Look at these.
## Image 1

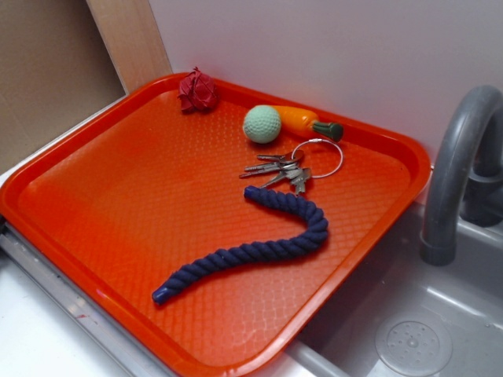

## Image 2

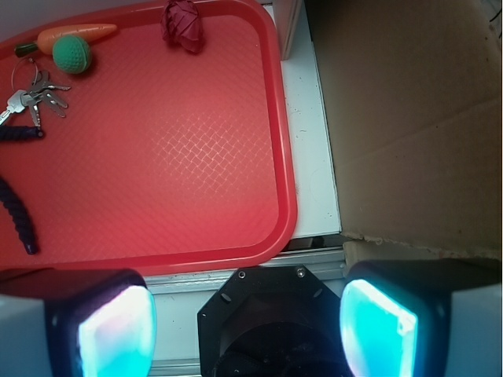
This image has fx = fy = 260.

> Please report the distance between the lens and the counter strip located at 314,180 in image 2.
In camera coordinates, the counter strip located at 314,180 in image 2 has a depth of 29.8 cm.
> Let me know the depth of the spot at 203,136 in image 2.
Judging by eye, the spot at 203,136 in image 2 is 30.1 cm from the camera.
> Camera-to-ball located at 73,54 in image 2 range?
Judging by eye, the ball located at 73,54 in image 2 is 27.6 cm from the camera.
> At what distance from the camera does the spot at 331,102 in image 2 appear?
Seen from the camera, the spot at 331,102 in image 2 lies at a depth of 27.8 cm.
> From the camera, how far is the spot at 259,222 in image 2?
Along the camera's viewing axis, the spot at 259,222 in image 2 is 29.6 cm out.
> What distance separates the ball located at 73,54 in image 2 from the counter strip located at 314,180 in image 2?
The real-world distance between the ball located at 73,54 in image 2 and the counter strip located at 314,180 in image 2 is approximately 31.0 cm.
